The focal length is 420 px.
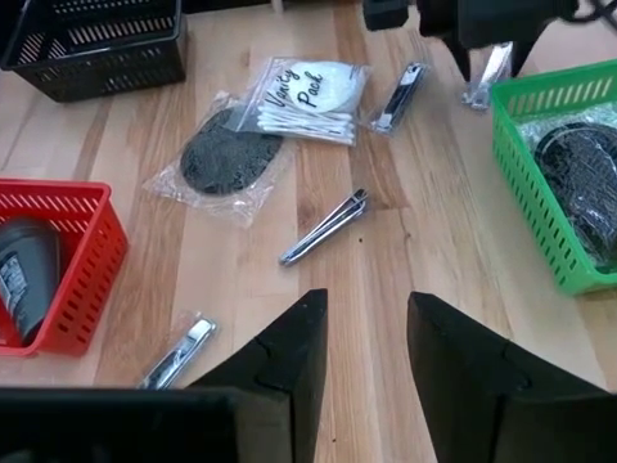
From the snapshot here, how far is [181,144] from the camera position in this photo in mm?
369

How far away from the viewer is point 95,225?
0.267 m

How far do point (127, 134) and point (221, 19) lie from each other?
17.6 cm

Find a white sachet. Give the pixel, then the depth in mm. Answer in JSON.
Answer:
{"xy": [301, 89], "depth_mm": 352}

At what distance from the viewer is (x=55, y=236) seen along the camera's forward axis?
296 millimetres

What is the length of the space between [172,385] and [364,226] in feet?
0.538

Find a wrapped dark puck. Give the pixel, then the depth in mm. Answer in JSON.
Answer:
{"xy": [606, 167], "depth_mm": 248}

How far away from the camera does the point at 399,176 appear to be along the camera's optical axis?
0.321 meters

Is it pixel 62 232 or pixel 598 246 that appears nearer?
pixel 598 246

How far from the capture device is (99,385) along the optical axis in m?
0.269

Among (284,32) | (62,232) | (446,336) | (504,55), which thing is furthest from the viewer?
(284,32)

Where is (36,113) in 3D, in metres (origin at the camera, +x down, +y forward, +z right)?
(-0.115, 0.417, -0.264)

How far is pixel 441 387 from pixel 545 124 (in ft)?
0.865

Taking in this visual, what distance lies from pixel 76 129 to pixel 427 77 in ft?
1.075

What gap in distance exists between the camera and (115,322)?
290mm

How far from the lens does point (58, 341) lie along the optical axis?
247 mm

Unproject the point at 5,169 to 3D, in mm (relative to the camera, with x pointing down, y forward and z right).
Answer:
(-55, 381, -269)

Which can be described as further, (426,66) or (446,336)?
(426,66)

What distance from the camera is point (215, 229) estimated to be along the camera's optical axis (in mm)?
318
